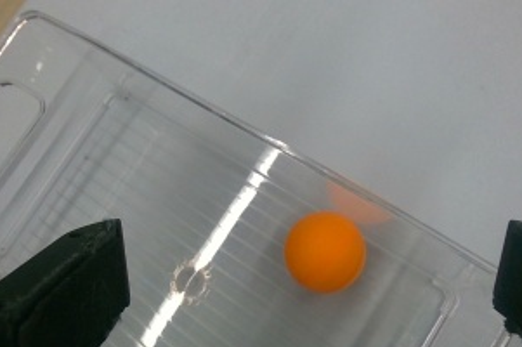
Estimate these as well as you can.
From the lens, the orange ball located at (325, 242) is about 17.8 centimetres away.
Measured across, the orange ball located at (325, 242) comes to 3.9 centimetres.
